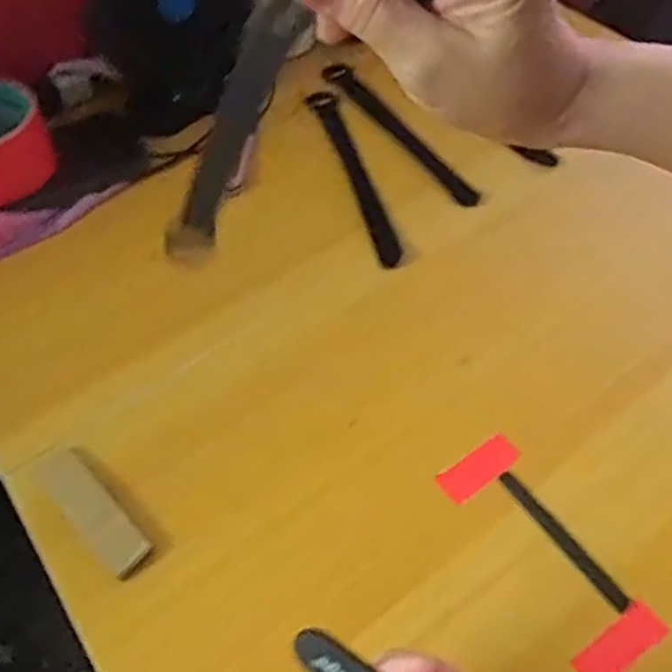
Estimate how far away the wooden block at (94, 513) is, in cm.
37.2
